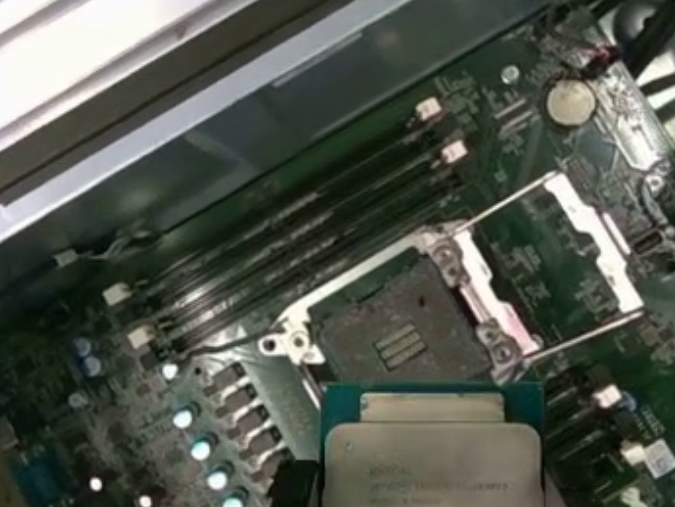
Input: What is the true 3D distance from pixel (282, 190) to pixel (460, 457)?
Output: 19.3 cm.
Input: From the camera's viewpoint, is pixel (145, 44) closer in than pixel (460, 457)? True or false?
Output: False.
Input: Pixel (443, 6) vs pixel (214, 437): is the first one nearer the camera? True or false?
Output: True.
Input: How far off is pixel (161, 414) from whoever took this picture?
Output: 33.6 cm.
